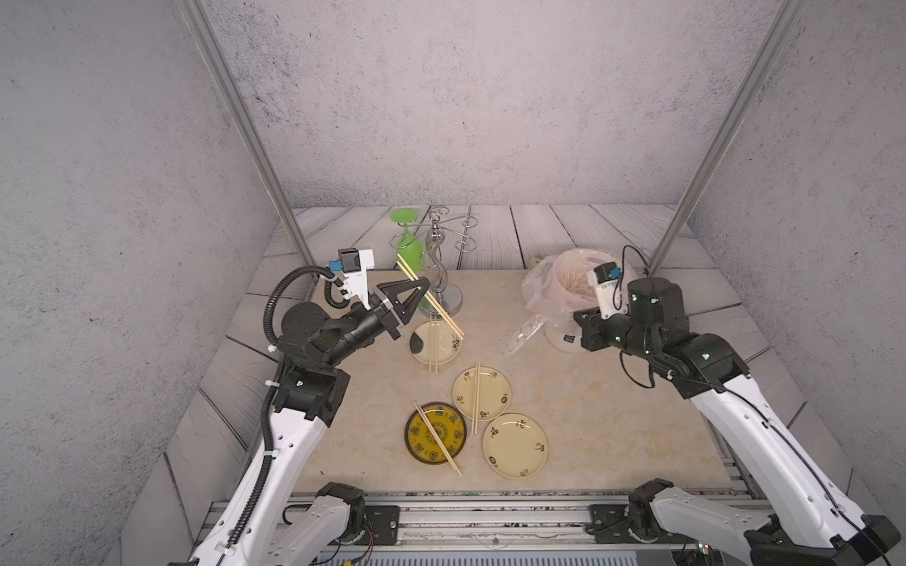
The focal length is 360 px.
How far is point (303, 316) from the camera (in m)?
0.47
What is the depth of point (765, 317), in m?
0.81
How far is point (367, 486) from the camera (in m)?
0.81
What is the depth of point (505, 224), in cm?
113.4
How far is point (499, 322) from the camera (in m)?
1.10
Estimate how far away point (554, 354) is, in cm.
102.9
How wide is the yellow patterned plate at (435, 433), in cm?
15.2
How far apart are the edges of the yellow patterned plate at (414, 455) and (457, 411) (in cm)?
14.4
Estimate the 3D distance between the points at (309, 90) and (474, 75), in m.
0.39
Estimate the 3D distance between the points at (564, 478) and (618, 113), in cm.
88.6
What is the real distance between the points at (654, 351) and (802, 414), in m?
0.51
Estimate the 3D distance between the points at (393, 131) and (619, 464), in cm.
98.3
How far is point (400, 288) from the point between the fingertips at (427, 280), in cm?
5.2
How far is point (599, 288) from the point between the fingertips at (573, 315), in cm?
11.1
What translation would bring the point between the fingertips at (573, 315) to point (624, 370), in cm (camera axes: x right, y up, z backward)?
5.4, -8.6, 10.9
